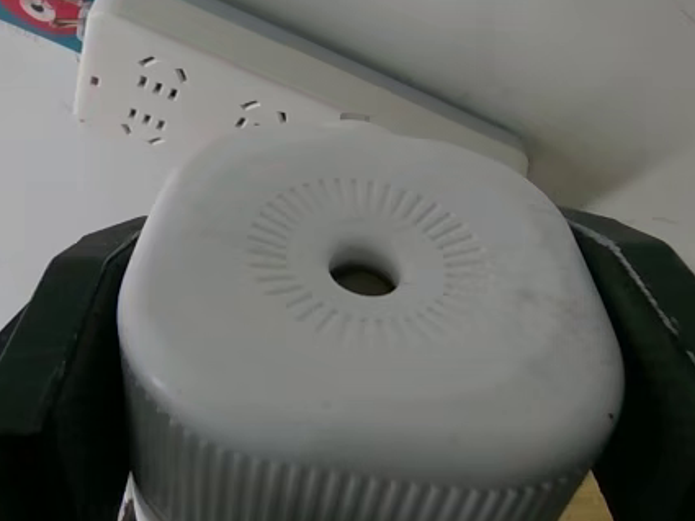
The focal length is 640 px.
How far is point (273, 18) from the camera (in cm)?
24.2
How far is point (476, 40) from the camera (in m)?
0.229
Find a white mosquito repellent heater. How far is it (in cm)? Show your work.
Position in the image: (372, 356)
Endpoints: (121, 339), (614, 339)
Size in pixels = 614 - 121 = 493 px
Physical size ≈ 5.2 cm
Distance from the camera = focal length · physical size / size in pixels = 640 · 5.2 / 493 = 6.8 cm
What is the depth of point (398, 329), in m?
0.068
